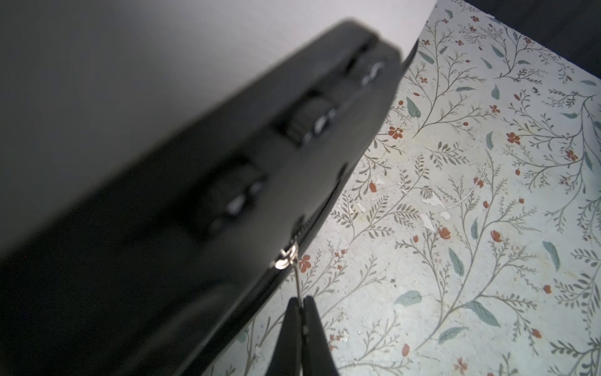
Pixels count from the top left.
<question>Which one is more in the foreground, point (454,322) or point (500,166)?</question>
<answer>point (454,322)</answer>
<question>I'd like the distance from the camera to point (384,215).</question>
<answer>208 mm</answer>
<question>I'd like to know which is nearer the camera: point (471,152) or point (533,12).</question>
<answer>point (471,152)</answer>
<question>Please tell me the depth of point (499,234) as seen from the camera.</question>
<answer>215 mm</answer>
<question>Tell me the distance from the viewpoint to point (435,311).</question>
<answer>179 mm</answer>
